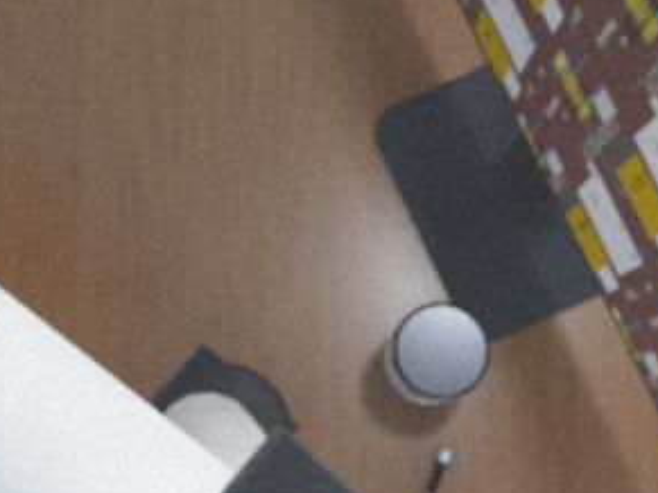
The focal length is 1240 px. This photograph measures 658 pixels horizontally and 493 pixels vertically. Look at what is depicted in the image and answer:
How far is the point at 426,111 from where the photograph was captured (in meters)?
1.058

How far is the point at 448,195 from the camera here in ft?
3.435

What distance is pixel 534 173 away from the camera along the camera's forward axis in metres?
0.965

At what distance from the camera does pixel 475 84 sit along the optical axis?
3.482 ft

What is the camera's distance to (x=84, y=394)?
1.149 feet
